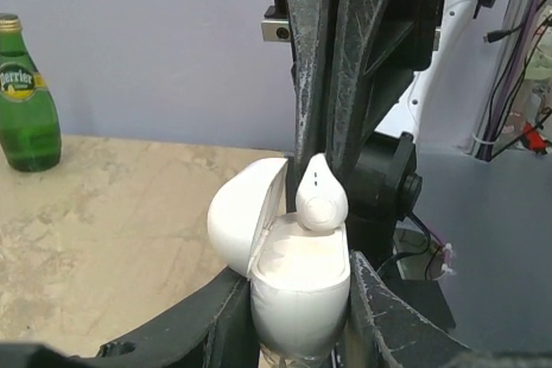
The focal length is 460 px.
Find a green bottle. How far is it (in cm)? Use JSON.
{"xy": [25, 113], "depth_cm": 54.3}
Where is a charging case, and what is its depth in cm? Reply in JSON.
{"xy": [296, 267], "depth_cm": 11.0}
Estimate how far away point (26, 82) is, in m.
0.53
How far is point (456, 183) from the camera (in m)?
0.70
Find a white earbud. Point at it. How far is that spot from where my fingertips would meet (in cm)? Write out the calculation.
Where the fingertips would meet: at (303, 261), depth ≈ 14.8 cm
White earbud: at (319, 198), depth ≈ 13.6 cm
Forward = object depth - fingertip depth = 13.6 - 14.8 = -1.2 cm
Right of the fingertips ≈ 0.5 cm
Down from the fingertips ≈ -2.0 cm
Total distance = √(forward² + right² + down²) = √((-1.2)² + 0.5² + (-2.0)²) = 2.4 cm
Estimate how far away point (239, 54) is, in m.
0.69
